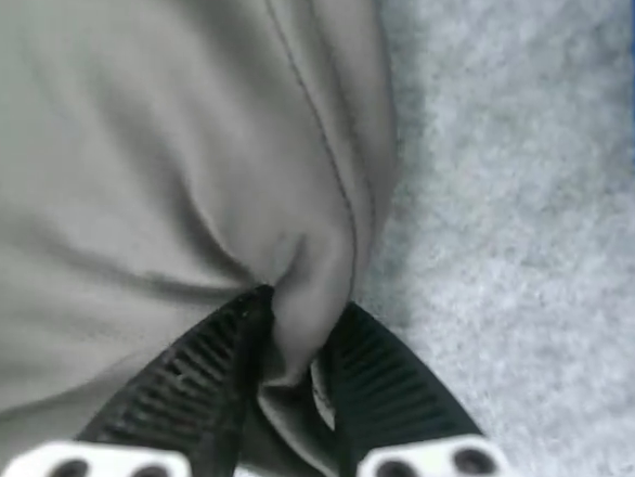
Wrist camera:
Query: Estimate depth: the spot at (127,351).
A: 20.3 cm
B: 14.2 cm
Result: B
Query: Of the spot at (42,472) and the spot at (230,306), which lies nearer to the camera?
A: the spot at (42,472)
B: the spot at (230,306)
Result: A
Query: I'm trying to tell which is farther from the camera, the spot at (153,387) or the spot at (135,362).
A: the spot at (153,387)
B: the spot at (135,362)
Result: B
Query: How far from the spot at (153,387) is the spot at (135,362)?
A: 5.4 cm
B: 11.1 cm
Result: A
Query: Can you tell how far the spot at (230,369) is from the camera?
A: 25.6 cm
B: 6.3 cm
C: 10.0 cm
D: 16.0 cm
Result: C
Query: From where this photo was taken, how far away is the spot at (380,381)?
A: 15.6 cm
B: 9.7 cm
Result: B
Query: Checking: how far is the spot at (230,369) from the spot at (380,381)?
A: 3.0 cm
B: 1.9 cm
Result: A
